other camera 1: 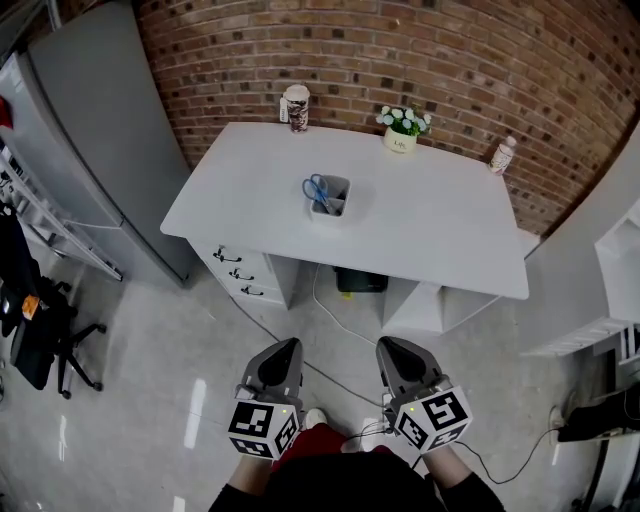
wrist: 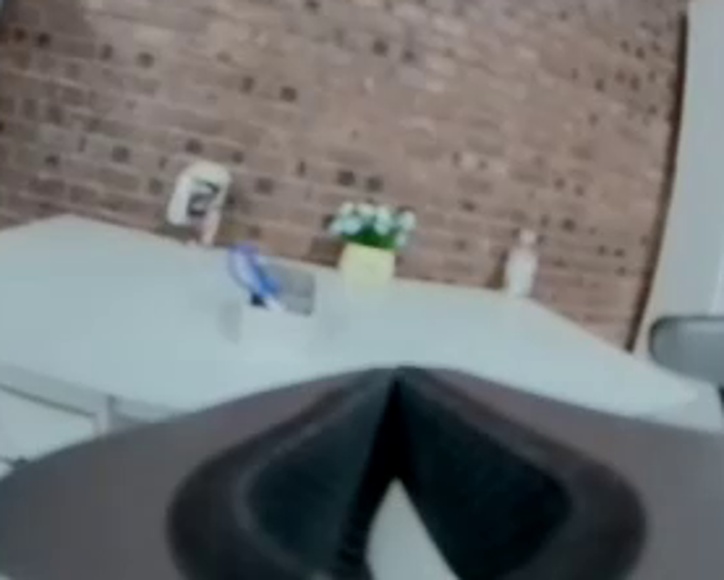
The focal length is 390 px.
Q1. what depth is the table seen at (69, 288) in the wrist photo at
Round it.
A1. about 50cm

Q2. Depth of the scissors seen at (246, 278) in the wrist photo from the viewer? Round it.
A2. about 49cm

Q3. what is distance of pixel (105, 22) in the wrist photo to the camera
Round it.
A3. about 70cm

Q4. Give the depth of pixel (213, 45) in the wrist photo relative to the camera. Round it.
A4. about 77cm

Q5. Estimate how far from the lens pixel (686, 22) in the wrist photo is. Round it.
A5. about 99cm

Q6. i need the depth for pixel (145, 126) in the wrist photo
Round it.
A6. about 80cm

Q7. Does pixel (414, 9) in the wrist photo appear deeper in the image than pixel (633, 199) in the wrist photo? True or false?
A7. false

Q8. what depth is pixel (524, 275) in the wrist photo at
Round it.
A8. about 101cm

